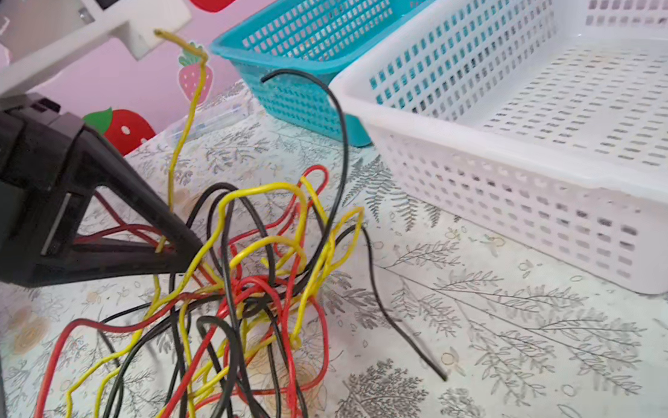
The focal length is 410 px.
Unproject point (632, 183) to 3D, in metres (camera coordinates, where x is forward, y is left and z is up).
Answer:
(0.168, -0.116, 0.009)

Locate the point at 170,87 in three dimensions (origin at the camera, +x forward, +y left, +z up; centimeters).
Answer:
(69.5, 28.5, 19.5)

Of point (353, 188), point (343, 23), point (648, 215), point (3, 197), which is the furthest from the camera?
point (343, 23)

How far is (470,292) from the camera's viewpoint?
27.7 centimetres

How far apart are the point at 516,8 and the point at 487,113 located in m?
0.103

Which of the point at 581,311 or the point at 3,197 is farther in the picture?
the point at 581,311

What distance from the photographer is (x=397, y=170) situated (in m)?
0.333

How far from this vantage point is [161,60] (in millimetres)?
671

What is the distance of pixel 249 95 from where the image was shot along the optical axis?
2.092ft

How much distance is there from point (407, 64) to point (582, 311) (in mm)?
218

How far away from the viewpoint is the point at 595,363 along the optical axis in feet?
0.736

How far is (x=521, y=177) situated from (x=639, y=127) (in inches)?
7.20

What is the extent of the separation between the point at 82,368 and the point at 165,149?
0.339 m

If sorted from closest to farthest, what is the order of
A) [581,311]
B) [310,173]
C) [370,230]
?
[581,311]
[370,230]
[310,173]

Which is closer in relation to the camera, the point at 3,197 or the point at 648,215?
the point at 3,197

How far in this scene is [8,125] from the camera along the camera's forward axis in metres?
0.129

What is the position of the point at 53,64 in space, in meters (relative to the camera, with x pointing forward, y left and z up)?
(0.149, 0.107, 0.051)

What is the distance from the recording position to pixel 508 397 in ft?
0.730

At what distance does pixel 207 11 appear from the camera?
2.298 ft

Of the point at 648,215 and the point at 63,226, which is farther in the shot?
the point at 648,215

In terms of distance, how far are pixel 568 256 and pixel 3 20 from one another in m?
0.304

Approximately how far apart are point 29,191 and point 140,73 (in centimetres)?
58.2

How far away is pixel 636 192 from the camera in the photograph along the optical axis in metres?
0.169
